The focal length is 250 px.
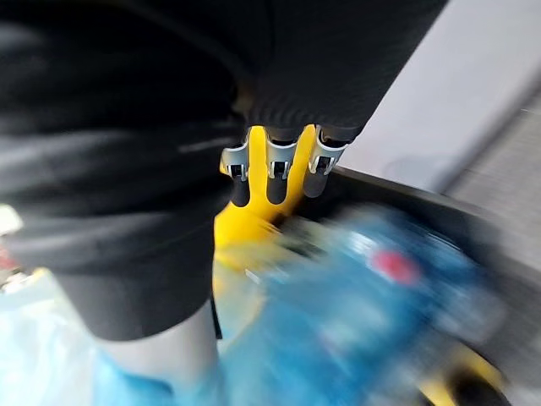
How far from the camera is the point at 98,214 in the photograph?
0.05 m

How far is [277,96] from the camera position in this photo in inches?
2.64

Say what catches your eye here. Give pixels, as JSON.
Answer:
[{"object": "blue bag", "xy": [372, 313]}]

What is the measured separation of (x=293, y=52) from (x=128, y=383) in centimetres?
11.5

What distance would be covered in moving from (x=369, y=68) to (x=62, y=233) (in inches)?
3.04

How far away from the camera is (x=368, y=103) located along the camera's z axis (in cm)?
7.6

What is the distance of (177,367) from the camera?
84mm

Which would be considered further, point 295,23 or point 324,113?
point 324,113

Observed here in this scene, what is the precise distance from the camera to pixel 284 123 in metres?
0.08

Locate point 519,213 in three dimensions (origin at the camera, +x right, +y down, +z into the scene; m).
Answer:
(0.513, 0.001, 0.504)

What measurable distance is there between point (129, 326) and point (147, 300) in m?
0.01

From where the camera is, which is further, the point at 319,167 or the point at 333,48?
the point at 319,167

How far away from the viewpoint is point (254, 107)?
0.222 ft

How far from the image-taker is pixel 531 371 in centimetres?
40.4

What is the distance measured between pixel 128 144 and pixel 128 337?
5.7 centimetres

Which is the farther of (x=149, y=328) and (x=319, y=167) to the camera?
(x=319, y=167)

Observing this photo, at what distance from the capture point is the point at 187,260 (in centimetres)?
7.0

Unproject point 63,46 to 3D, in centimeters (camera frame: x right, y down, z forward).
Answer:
(-2.9, -2.4, 3.7)
